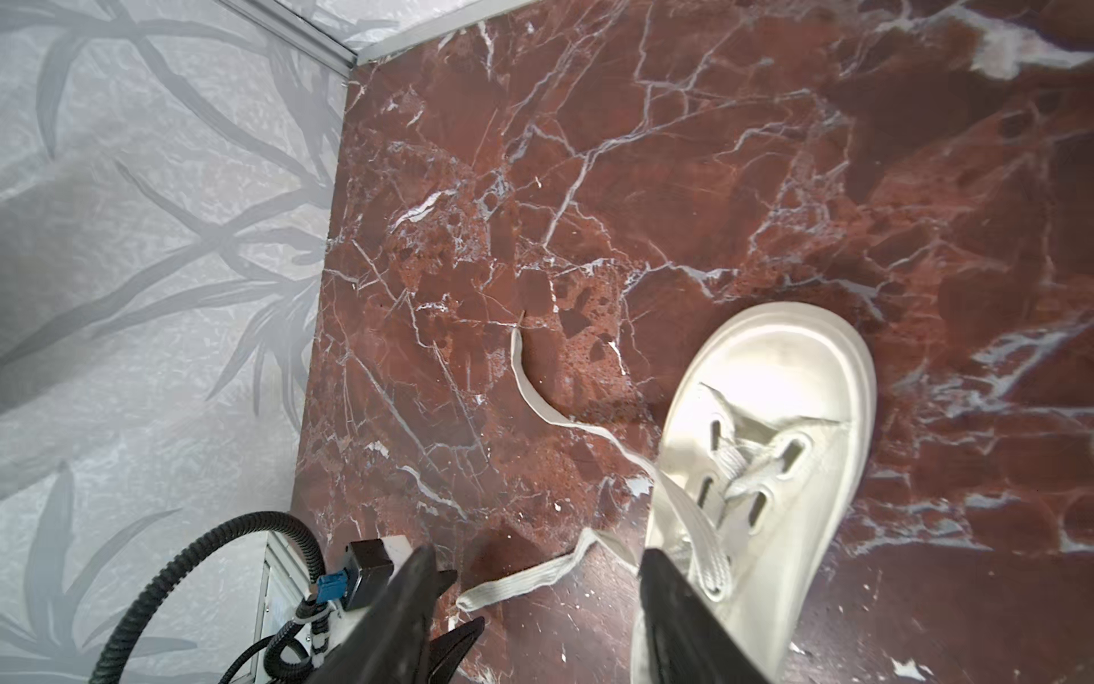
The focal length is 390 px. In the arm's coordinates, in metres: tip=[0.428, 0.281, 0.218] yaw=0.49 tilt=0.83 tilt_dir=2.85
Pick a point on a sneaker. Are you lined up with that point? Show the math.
Sneaker: pixel (769, 426)
Spot straight below the gripper: (698, 459)
Offset right in the picture ≈ 0.035 m
Offset up in the picture ≈ 0.020 m
Picture right, in the arm's axes = (cos(yaw), sin(yaw)) = (cos(0.49), sin(0.49)) = (0.882, 0.471)
Picture up, in the arm's axes = (-sin(yaw), cos(yaw)) = (-0.471, 0.882)
Move = offset right × picture right + offset up × picture up = 0.035 × (0.882, 0.471) + 0.020 × (-0.471, 0.882) = (0.021, 0.034) m
Target = tip + move = (0.428, 0.281) + (0.021, 0.034) = (0.449, 0.315) m
Length of the move = √(0.021² + 0.034²) = 0.040 m
Lined up (within 0.02 m)? 0.040 ≥ 0.02, so no
